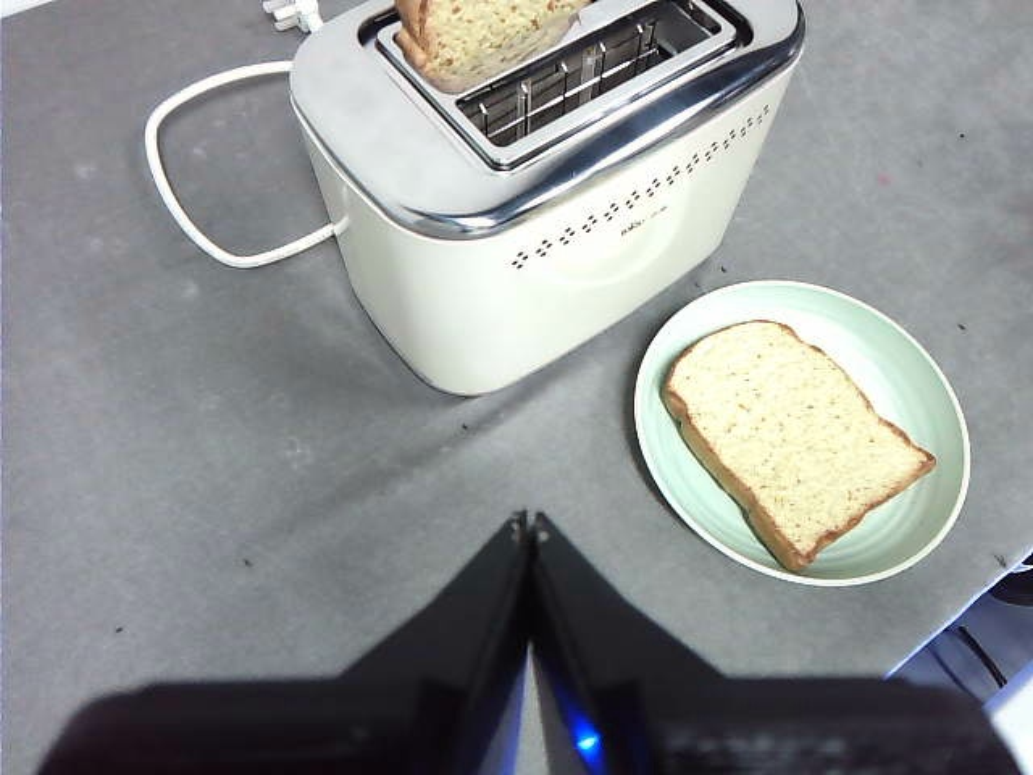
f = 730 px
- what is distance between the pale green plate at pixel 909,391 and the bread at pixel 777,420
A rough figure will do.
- Approximately 9 centimetres.
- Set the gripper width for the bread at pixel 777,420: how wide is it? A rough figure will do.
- Approximately 14 centimetres.
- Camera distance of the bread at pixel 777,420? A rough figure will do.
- Approximately 46 centimetres.
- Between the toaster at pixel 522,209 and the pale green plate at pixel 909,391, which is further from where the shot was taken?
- The pale green plate.
